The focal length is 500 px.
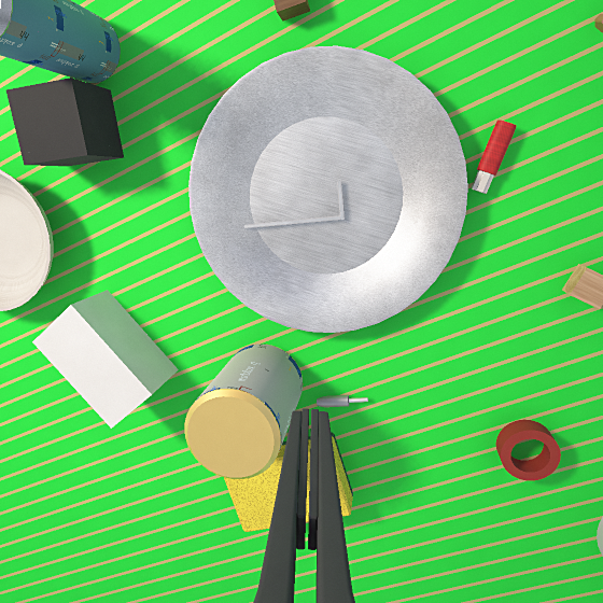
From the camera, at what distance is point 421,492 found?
1.552 ft

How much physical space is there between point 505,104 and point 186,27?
0.859 feet

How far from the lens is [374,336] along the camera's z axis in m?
0.443

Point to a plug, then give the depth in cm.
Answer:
[338,401], 45.3 cm

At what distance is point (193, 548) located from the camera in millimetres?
533

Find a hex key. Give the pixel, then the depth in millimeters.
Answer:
[306,220], 418 millimeters

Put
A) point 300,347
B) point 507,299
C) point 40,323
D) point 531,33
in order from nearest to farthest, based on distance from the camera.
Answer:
point 531,33 → point 507,299 → point 300,347 → point 40,323

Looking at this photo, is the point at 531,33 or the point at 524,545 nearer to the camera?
the point at 531,33

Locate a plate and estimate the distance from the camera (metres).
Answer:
(295, 173), 0.416 metres

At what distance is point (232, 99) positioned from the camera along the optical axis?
0.395 metres

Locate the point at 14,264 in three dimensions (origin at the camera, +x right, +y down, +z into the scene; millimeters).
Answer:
(-277, -36, 481)

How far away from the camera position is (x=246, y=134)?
1.341 feet

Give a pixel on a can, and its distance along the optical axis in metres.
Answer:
[244, 412], 0.359 metres

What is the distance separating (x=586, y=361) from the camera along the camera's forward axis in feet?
1.373

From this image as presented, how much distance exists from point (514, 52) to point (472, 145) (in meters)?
0.071

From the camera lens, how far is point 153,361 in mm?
461

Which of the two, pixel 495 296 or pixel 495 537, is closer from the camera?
pixel 495 296

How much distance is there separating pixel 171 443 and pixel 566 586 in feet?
1.329

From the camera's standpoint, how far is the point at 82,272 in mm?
475

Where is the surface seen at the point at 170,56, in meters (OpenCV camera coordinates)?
(-0.109, -0.204, 0.414)

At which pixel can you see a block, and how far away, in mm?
(586, 285), 387 mm

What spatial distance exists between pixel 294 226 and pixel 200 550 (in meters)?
0.362
